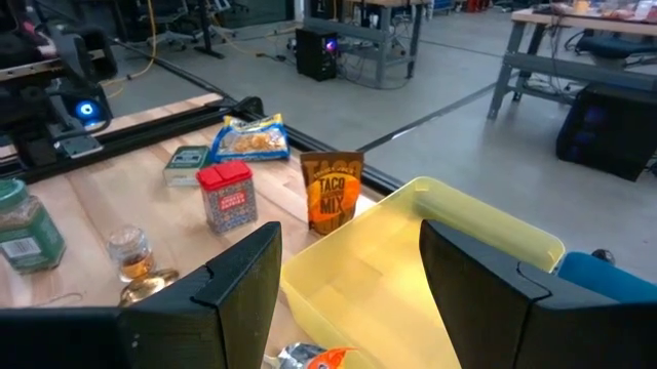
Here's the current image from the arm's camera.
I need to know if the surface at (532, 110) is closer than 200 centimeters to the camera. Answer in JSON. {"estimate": false}
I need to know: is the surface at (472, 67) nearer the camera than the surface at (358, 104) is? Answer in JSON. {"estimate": false}
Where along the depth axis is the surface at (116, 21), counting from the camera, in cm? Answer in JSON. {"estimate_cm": 416}
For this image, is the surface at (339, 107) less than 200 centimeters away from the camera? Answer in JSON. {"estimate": false}
